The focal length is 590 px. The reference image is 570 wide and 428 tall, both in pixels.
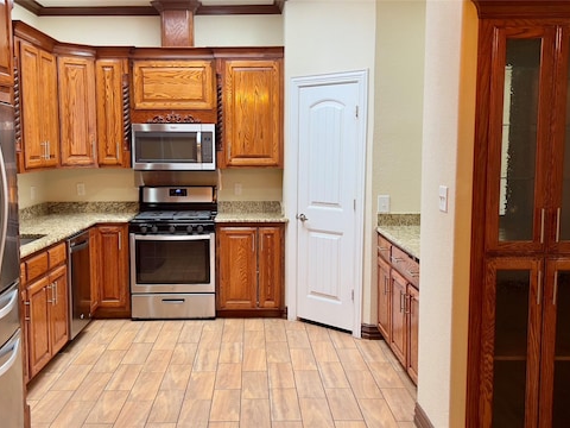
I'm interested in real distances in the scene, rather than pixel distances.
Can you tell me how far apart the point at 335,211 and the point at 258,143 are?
1022 mm

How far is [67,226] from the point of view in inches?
183

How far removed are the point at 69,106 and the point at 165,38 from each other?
1049 millimetres

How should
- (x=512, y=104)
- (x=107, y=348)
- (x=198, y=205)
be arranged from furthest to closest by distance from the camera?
1. (x=198, y=205)
2. (x=107, y=348)
3. (x=512, y=104)

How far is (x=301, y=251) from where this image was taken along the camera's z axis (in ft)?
16.8

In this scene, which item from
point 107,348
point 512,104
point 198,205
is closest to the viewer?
point 512,104

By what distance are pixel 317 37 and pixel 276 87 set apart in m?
0.64

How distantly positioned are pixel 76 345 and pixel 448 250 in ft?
10.1

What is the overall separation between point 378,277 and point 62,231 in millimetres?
2437

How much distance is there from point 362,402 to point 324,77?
2.53 m

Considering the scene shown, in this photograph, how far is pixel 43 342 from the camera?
3777 mm

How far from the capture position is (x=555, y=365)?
2740mm

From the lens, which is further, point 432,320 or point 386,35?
point 386,35

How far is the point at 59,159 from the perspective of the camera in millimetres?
4994

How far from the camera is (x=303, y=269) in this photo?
5124mm

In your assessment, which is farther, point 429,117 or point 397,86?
point 397,86

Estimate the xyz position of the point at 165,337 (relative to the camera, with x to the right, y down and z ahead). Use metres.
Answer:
(-0.96, 0.99, 4.74)

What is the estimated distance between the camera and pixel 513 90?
2585mm

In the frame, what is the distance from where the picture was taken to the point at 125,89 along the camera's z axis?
521cm

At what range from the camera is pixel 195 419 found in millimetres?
3294

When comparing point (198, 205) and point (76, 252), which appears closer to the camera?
point (76, 252)

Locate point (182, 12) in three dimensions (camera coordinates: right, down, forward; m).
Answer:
(-0.91, -1.79, 5.23)

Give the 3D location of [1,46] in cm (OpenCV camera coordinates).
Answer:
(-126, -74, 258)
